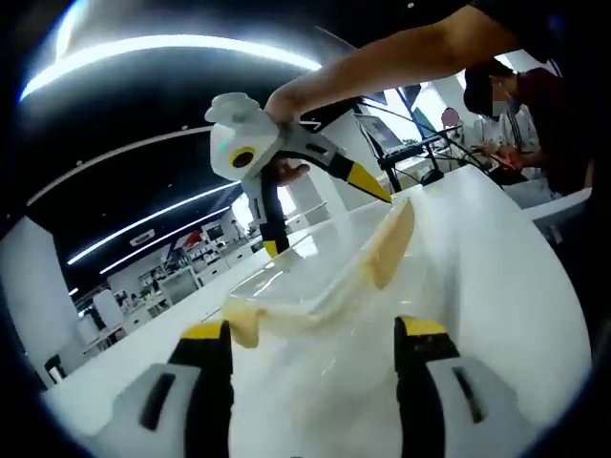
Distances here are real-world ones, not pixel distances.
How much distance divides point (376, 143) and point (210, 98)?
2.618 metres

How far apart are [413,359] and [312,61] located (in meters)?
3.120

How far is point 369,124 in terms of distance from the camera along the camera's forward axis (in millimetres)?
846

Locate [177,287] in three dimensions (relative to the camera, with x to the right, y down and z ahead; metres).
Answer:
(-1.426, 0.643, 1.748)

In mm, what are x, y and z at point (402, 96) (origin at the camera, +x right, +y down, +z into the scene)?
(788, -1115, 1308)

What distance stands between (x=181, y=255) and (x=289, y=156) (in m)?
5.992

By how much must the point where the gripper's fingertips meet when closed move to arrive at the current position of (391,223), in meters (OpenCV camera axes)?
(0.063, -0.054, 0.015)

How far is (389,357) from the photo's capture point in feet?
0.375

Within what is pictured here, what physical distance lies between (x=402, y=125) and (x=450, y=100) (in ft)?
4.870

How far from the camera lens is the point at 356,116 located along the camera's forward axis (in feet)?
2.632

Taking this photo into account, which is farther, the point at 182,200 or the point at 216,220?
the point at 216,220

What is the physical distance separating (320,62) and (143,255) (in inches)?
251.23

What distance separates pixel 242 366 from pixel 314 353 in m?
0.089

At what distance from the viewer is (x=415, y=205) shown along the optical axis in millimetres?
445

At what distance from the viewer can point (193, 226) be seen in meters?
5.341

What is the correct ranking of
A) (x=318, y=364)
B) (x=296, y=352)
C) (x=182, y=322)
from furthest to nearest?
1. (x=182, y=322)
2. (x=296, y=352)
3. (x=318, y=364)

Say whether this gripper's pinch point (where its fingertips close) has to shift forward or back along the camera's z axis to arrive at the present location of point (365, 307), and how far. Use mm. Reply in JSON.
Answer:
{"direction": "forward", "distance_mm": 68}

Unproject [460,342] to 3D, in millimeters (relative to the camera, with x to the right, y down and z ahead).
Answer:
(99, 75, 87)

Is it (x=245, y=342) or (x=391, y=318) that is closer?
(x=245, y=342)

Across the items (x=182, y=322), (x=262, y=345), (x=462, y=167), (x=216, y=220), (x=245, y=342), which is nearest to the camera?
(x=245, y=342)

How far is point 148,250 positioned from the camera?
450.2 cm

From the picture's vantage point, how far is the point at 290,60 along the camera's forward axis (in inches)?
74.47

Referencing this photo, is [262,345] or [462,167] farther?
[462,167]

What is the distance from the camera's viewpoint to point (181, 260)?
4854 millimetres

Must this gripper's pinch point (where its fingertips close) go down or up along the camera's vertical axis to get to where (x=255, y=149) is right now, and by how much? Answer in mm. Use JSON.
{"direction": "up", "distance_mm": 134}

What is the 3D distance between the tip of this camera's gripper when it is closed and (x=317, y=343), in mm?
77

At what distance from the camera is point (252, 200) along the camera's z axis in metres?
0.253
